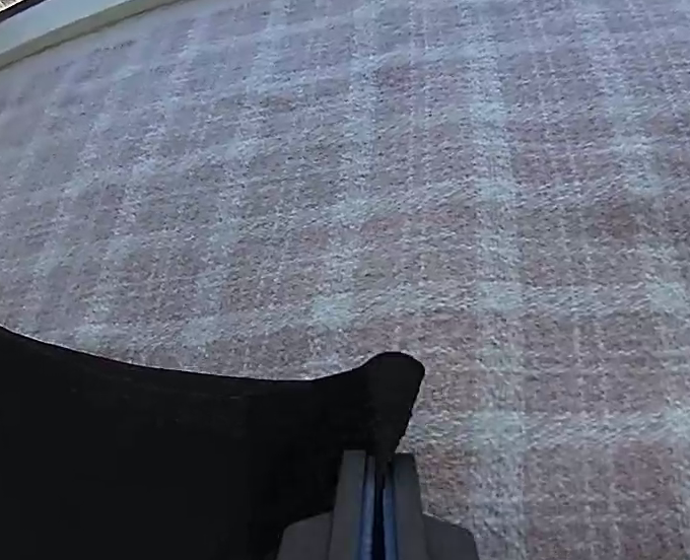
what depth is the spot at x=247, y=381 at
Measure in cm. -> ~22.5 centimeters
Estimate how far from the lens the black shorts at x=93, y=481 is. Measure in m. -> ~0.219 meters
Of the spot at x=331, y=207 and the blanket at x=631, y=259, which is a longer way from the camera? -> The spot at x=331, y=207
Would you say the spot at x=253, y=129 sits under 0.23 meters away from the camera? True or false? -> False
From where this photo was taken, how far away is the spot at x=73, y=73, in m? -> ~0.407 meters
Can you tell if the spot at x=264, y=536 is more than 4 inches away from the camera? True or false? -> True
